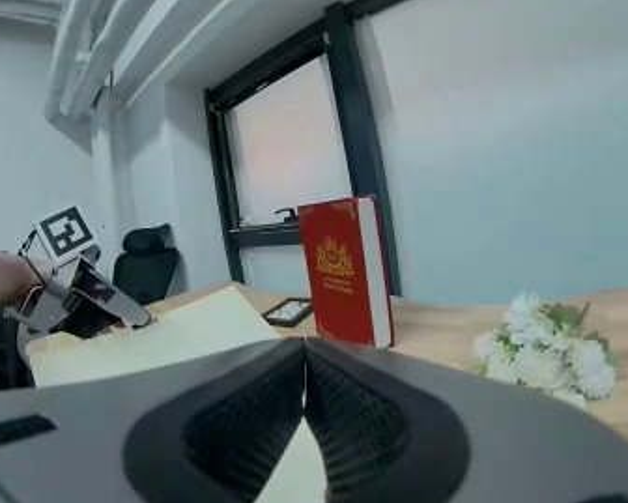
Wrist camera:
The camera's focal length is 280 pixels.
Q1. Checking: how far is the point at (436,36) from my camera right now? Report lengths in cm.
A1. 76.5 cm

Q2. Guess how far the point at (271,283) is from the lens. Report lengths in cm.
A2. 151.4 cm

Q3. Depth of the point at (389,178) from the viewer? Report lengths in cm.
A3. 101.8 cm

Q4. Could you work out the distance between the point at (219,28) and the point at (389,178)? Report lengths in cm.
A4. 94.7 cm

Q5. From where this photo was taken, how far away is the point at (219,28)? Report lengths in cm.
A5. 91.1 cm

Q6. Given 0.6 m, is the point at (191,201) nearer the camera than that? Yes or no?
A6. No

